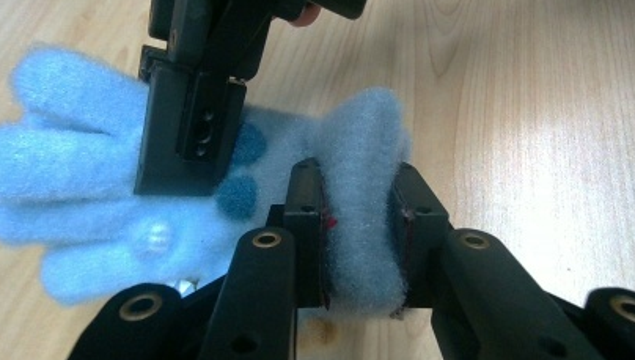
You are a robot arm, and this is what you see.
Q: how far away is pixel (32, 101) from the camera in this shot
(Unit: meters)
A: 0.089
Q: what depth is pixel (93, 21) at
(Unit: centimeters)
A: 27.9
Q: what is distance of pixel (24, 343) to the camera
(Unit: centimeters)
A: 17.0
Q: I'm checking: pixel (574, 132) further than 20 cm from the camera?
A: no
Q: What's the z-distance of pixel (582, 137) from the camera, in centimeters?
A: 15.0
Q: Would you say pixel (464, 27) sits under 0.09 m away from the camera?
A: no
